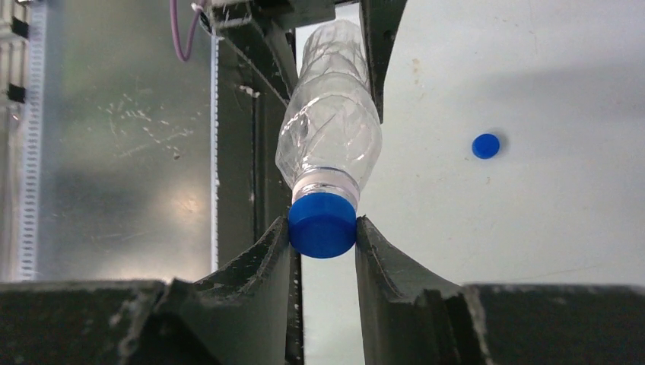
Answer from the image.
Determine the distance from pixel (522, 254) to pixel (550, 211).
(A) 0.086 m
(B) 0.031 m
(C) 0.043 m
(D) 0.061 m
D
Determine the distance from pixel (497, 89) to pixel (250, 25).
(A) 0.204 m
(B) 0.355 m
B
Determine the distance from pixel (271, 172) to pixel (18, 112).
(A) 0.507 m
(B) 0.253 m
A
